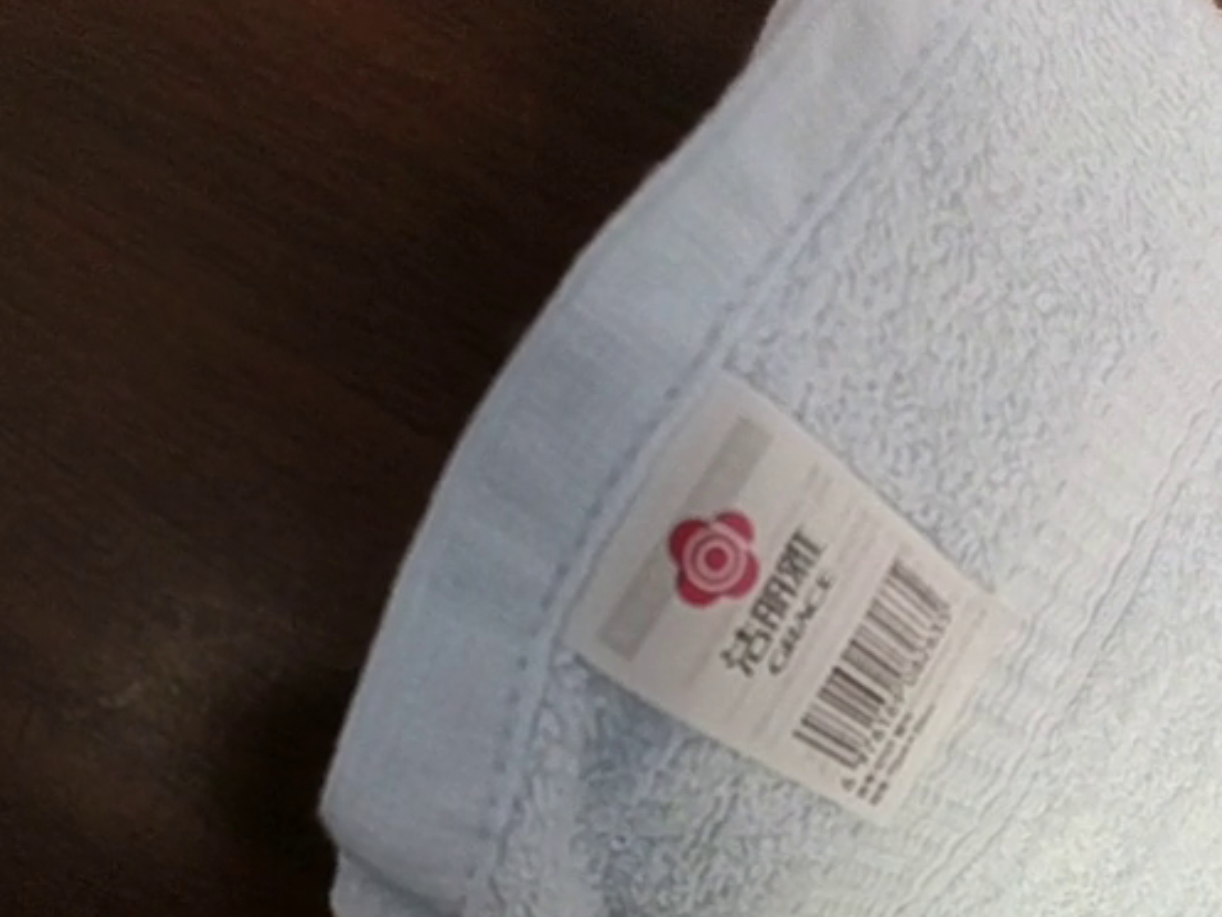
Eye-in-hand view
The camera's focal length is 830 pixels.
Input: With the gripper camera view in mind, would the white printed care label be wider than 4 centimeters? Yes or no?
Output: no
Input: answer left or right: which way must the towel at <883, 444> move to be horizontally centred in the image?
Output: left
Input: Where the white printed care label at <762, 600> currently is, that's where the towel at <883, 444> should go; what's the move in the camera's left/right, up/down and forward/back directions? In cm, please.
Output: left by 1.3 centimeters, down by 1.6 centimeters and back by 0.0 centimeters
